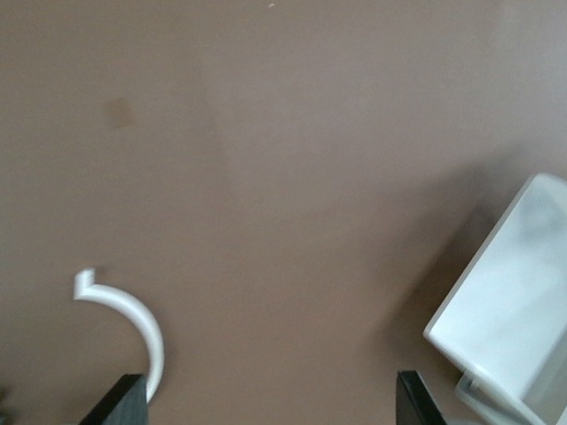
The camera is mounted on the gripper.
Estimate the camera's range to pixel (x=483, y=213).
Approximately 597 millimeters.
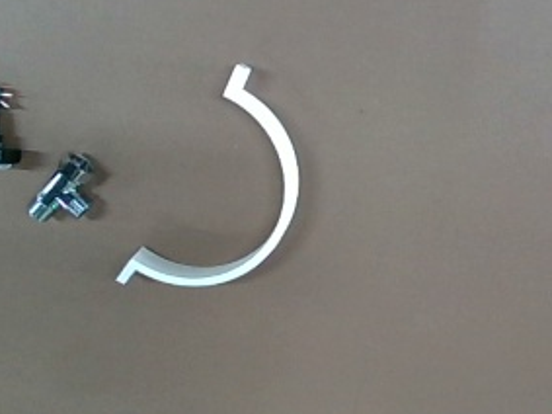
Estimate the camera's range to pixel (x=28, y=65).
Approximately 604 millimeters.
